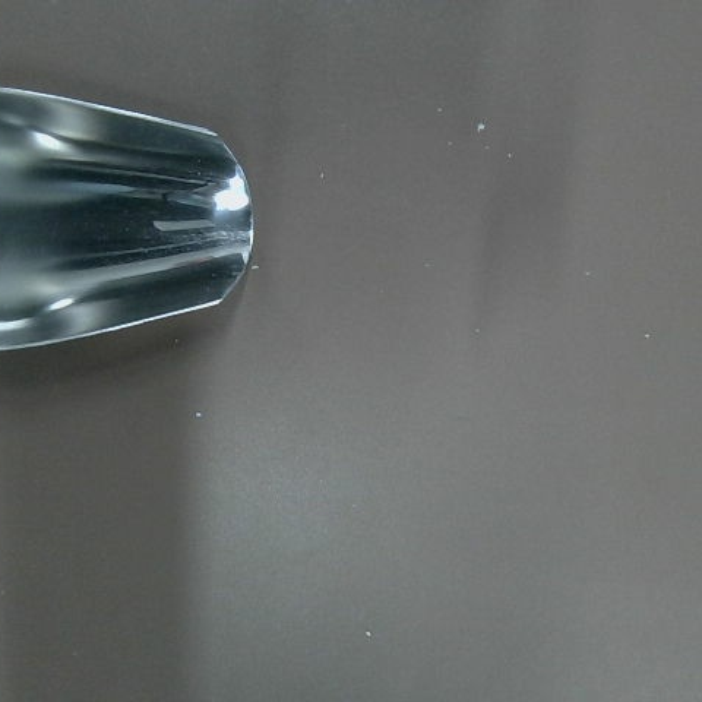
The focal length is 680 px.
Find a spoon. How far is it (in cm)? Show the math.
Position in the image: (31, 218)
Endpoints: (57, 97), (57, 341)
Apparent size = 341 − 97 = 244 px
Actual size ≈ 9.5 cm
Depth = focal length × actual size ÷ apparent size = 680 × 9.5 ÷ 244 = 26.5 cm
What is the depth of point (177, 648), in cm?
32.8
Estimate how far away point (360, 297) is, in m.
0.302
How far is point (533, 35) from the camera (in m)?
0.286
